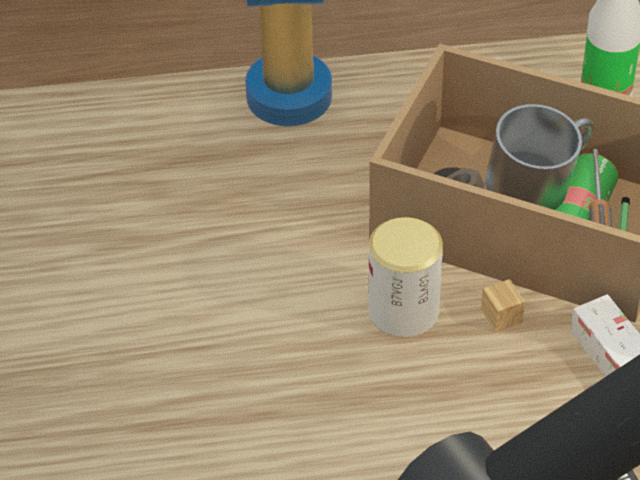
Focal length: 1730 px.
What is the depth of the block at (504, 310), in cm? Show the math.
Physical size ≈ 4.7 cm
Edge pixels: (495, 284), (510, 326)
Apparent size = √((510 - 495)² + (326 - 284)²) = 45 px
Distance from the camera = focal length · physical size / apparent size = 1730 · 4.7 / 45 = 180.7 cm
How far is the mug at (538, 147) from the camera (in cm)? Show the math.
Physical size ≈ 10.4 cm
Edge pixels: (523, 200), (551, 108)
Apparent size = √((551 - 523)² + (200 - 108)²) = 96 px
Distance from the camera = focal length · physical size / apparent size = 1730 · 10.4 / 96 = 187.4 cm
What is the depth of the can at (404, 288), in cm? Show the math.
Physical size ≈ 12.5 cm
Edge pixels: (404, 336), (406, 218)
Apparent size = √((406 - 404)² + (336 - 218)²) = 118 px
Distance from the camera = focal length · physical size / apparent size = 1730 · 12.5 / 118 = 183.3 cm
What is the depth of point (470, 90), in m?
1.932
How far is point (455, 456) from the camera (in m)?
1.310
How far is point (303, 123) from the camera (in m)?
1.997
